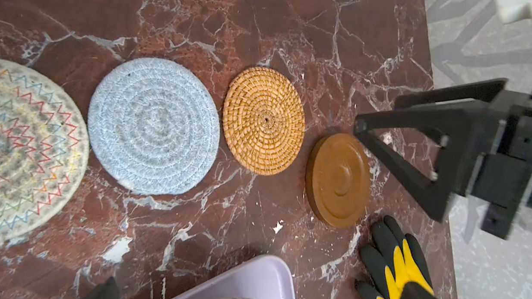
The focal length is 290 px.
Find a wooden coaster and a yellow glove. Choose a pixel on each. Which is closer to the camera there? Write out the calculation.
Wooden coaster: at (263, 115), depth ≈ 30.5 cm
Yellow glove: at (395, 261), depth ≈ 39.0 cm
Depths: 30.5 < 39.0
Closer to the camera: wooden coaster
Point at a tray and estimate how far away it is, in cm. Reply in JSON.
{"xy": [260, 281], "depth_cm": 29.0}
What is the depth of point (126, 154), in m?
0.225
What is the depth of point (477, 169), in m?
0.159
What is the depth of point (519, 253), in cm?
52.9
